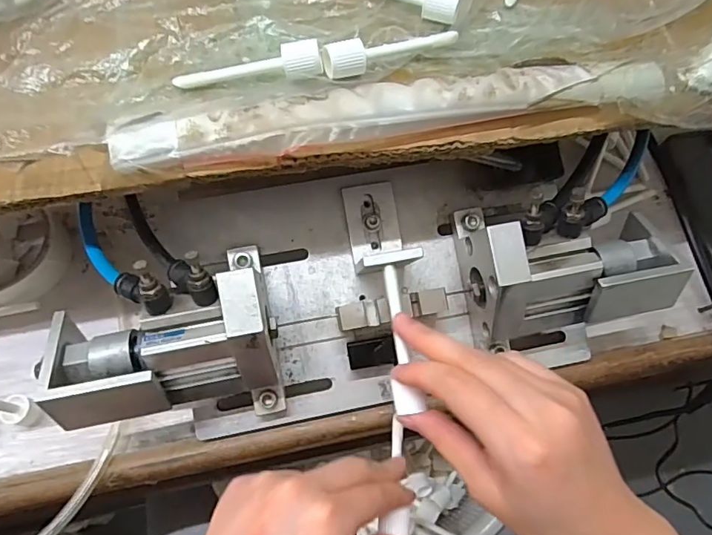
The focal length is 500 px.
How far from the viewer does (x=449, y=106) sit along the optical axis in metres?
0.269

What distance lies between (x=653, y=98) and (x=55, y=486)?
0.432m

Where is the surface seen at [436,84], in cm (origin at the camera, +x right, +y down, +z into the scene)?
(4.4, -9.9, 27.4)

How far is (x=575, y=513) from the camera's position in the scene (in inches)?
8.40

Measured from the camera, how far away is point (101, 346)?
292 millimetres

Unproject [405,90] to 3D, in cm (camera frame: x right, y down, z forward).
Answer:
(2.7, -9.5, 27.3)

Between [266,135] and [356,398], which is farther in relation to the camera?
[356,398]

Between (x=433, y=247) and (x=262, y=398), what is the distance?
0.155m

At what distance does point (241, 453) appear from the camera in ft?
1.118

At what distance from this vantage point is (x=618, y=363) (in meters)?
0.368

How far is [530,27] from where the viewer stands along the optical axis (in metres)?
0.311

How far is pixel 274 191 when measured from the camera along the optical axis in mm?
362

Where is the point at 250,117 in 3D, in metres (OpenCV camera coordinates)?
(-0.055, -0.078, 0.264)

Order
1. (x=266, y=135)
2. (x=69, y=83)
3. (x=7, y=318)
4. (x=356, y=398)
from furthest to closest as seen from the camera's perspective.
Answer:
(x=7, y=318) → (x=356, y=398) → (x=69, y=83) → (x=266, y=135)

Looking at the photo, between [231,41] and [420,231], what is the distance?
6.68 inches

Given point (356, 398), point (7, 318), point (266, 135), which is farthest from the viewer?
point (7, 318)

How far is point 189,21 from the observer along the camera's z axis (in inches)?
11.88

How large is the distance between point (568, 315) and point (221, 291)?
21.8 cm

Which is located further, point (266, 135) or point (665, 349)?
point (665, 349)

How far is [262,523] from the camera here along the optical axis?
0.223m

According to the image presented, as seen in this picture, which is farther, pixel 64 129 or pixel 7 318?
pixel 7 318

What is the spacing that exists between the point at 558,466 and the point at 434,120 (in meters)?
0.178

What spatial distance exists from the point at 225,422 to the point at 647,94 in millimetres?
325
